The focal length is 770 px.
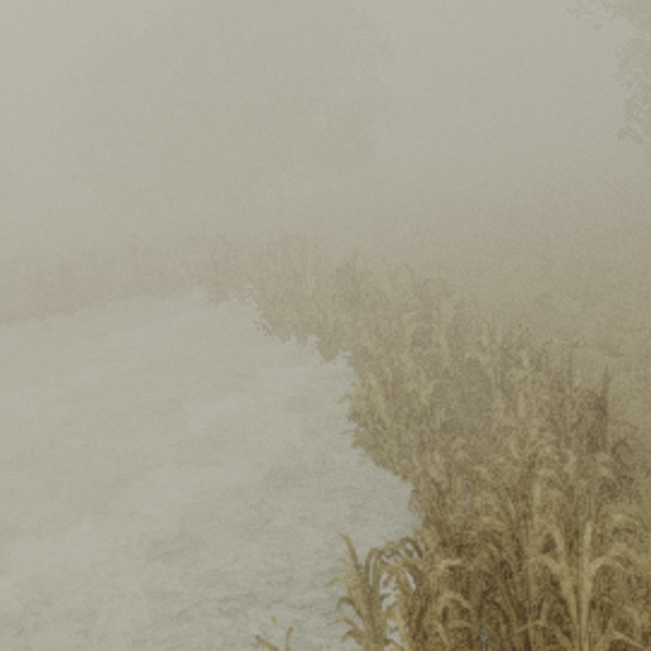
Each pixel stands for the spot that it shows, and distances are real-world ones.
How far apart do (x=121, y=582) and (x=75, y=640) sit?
3.67 feet

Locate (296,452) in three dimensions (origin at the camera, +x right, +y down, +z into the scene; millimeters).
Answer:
(-506, 2032, 13794)

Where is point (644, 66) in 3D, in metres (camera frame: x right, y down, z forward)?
(12.81, -10.48, 29.67)

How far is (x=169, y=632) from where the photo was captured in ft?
31.7

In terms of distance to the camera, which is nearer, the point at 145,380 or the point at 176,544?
the point at 176,544

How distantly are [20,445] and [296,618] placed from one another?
334 inches

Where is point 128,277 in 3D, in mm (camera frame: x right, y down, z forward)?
(-7311, -1958, 28479)

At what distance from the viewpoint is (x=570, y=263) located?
23.1 meters

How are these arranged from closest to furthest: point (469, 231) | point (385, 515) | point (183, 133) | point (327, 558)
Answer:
point (327, 558), point (385, 515), point (469, 231), point (183, 133)

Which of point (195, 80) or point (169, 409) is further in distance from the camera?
point (195, 80)

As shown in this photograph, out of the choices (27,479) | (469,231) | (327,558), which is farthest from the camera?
(469,231)

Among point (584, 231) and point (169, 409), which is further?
point (584, 231)

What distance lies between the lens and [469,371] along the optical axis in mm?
13465

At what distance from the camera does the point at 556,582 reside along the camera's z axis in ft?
24.4

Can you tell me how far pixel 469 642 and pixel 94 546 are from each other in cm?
622

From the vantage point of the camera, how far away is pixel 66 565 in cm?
1143

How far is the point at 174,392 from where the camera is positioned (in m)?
17.7
